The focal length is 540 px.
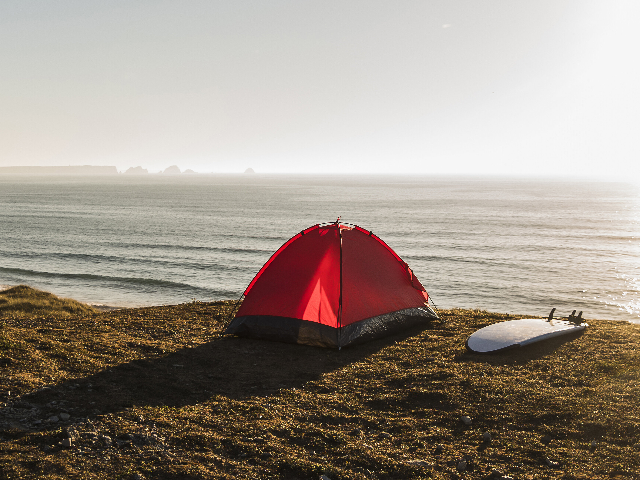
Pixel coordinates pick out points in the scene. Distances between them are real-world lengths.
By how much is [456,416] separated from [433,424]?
0.45 meters

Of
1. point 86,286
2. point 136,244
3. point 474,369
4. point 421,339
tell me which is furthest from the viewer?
point 136,244

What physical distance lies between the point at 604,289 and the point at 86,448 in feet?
108

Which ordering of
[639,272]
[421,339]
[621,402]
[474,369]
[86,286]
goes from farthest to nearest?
1. [639,272]
2. [86,286]
3. [421,339]
4. [474,369]
5. [621,402]

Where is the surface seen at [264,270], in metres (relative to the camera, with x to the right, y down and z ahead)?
(-1.33, 0.71, 12.46)

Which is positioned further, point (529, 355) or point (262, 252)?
point (262, 252)

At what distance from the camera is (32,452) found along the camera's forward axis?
18.7 ft

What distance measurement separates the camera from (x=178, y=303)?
1024 inches

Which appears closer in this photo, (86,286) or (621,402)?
(621,402)

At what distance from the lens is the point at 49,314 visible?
18397mm

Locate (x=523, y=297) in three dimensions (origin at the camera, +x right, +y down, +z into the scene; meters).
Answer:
(10.59, 3.05, 30.30)

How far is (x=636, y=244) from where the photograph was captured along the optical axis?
52894 millimetres

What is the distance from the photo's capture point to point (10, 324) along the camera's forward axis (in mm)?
11938

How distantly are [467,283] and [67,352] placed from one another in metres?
27.4

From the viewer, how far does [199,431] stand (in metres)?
6.87

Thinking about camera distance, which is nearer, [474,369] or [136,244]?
[474,369]

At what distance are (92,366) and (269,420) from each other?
12.3 feet

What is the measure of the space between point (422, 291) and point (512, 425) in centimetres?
658

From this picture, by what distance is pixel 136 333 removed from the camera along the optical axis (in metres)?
12.3

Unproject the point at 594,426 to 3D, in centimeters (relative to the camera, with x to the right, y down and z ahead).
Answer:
(364, 251, 781)

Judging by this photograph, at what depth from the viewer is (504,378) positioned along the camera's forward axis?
31.8ft

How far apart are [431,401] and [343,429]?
186cm

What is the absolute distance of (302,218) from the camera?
7594 cm
